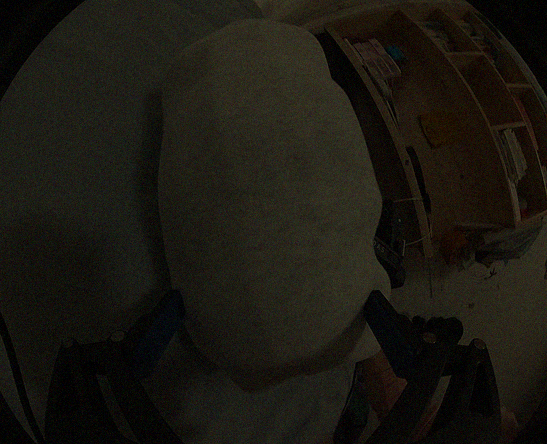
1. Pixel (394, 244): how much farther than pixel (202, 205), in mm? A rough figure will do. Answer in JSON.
{"result_mm": 169}
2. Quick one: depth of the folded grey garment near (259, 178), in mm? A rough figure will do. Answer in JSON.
{"result_mm": 86}
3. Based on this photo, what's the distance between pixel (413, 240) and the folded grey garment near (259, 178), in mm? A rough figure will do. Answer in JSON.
{"result_mm": 872}
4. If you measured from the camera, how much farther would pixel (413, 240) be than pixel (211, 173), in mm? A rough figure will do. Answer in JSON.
{"result_mm": 638}
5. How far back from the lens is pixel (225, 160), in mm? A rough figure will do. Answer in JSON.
{"result_mm": 86}
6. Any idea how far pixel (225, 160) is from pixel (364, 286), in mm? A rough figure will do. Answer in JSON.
{"result_mm": 91}
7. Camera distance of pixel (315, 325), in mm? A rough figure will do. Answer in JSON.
{"result_mm": 93}
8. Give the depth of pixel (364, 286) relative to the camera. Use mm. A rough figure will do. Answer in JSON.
{"result_mm": 99}
